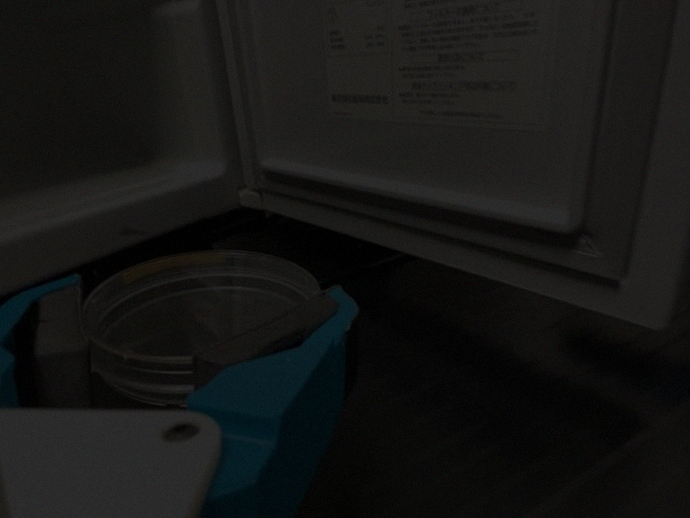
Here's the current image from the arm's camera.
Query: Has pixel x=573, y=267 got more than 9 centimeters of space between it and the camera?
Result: Yep
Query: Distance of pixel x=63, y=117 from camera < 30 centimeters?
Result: Nope
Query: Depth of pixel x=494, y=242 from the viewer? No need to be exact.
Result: About 25 centimeters
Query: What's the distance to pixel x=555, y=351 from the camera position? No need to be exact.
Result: About 27 centimeters
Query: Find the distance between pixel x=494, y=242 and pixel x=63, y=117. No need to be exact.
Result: About 51 centimeters
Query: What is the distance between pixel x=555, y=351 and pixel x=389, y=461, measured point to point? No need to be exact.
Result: About 12 centimeters
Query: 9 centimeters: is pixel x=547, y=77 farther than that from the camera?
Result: Yep
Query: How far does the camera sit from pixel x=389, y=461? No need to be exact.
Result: About 22 centimeters
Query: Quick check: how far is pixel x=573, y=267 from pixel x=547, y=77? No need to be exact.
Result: About 9 centimeters
